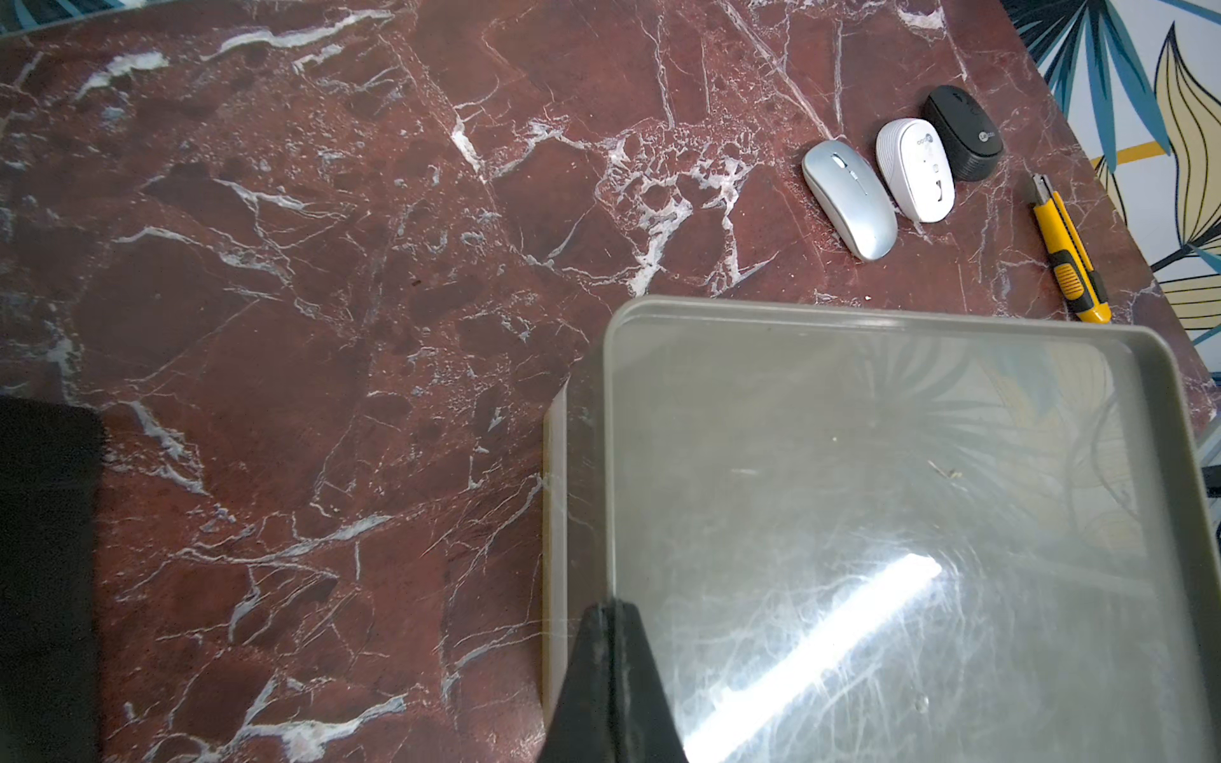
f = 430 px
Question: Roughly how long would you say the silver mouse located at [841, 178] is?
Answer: about 4.4 in

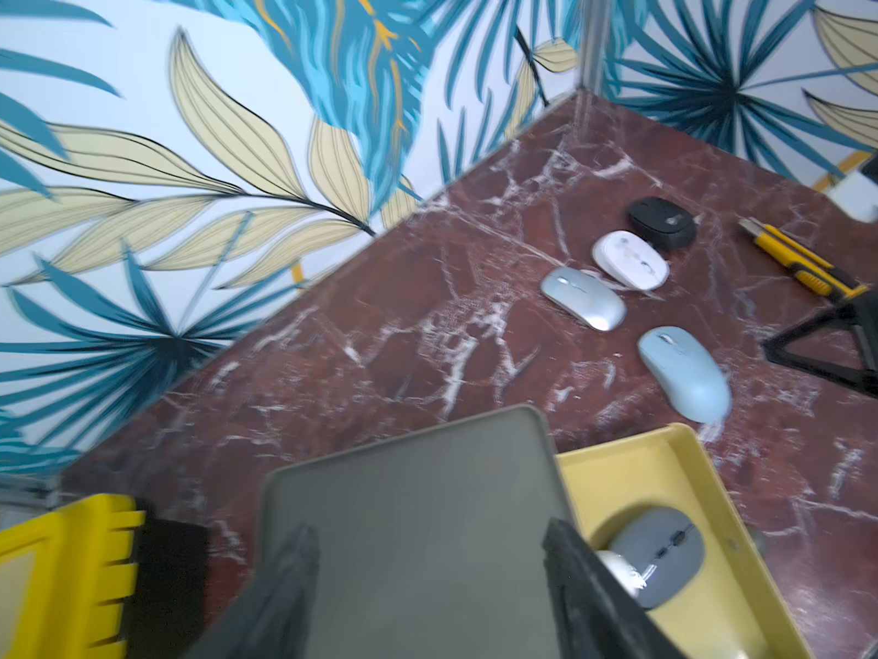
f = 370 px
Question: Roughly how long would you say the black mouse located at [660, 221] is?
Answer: about 3.8 in

